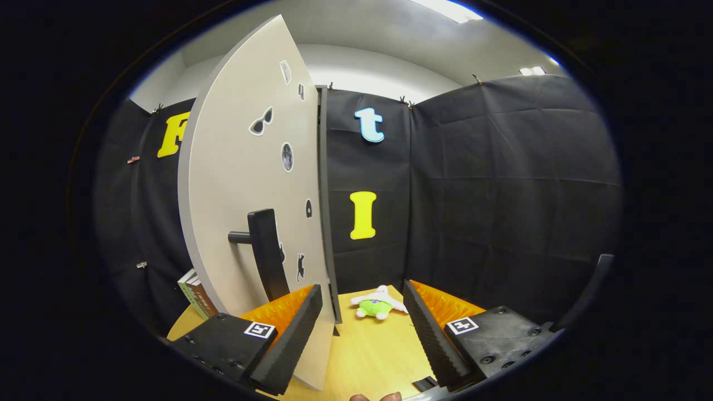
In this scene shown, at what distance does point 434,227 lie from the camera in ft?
3.670

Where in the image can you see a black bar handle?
(266, 253)

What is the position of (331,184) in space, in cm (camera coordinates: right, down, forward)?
(-17.9, -16.3, 107.7)

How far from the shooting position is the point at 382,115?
1143 mm

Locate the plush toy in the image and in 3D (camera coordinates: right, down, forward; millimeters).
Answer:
(377, 305), at (75, 500, 704)

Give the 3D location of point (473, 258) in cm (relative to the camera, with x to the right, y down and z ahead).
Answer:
(62.2, 32.4, 84.0)

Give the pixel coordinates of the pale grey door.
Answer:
(245, 184)

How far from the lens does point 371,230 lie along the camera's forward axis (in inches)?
47.82

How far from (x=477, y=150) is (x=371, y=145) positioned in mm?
662

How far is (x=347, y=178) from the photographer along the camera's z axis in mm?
1109

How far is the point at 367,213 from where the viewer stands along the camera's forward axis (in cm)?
118.9

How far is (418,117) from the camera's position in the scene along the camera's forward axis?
3.730 ft

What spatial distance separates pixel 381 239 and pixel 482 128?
3.348 ft

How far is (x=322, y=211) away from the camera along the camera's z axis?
453mm

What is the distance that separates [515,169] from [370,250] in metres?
1.053

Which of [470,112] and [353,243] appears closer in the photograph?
[470,112]

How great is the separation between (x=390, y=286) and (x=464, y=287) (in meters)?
0.463

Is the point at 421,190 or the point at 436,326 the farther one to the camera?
the point at 421,190

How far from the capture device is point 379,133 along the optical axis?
113.1 centimetres

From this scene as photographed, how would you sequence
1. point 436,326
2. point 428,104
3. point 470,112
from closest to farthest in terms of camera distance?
point 436,326 < point 470,112 < point 428,104
